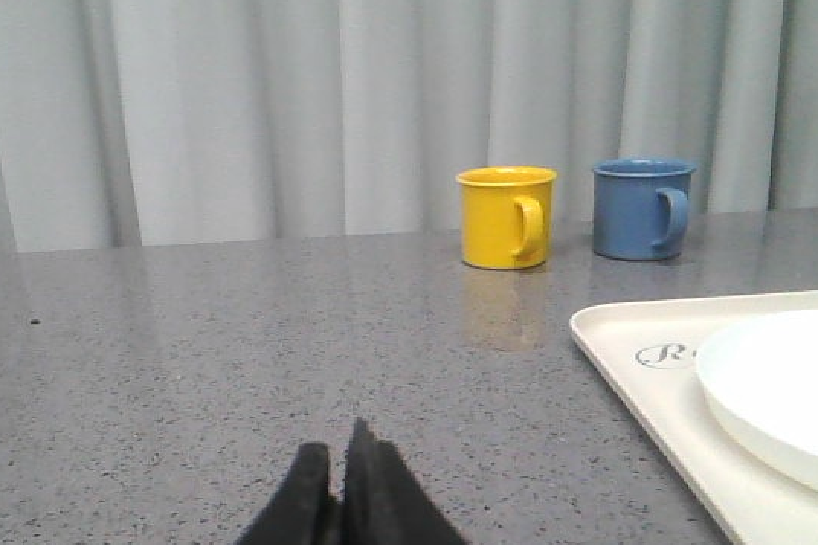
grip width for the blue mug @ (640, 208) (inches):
3
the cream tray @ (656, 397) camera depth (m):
0.36
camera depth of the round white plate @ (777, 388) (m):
0.35
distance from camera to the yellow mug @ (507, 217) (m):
0.57
